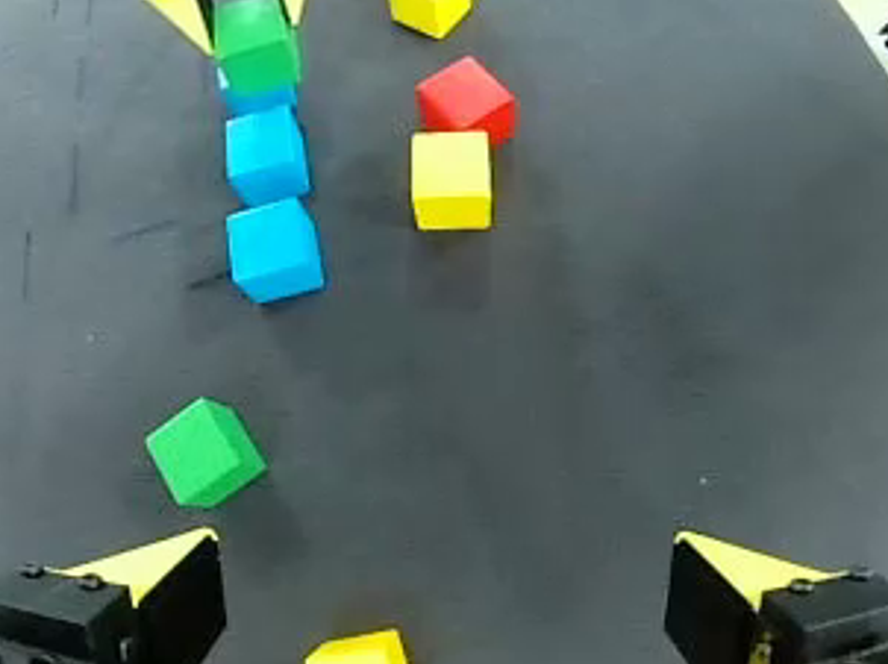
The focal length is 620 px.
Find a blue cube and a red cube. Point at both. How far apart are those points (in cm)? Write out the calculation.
Blue cube: pixel (274, 236), depth ≈ 23.5 cm
Red cube: pixel (463, 98), depth ≈ 24.7 cm
Gap in the image plane ≈ 9.5 cm
Depth gap = 24.7 - 23.5 = 1.2 cm
Distance = sqrt(gap in the image plane^2 + depth gap^2) = sqrt(9.5^2 + 1.2^2) = 9.6 cm
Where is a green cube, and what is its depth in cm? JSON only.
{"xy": [254, 39], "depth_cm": 21.7}
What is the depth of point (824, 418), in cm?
22.6
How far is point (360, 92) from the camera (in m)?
0.29
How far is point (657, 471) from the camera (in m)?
0.23
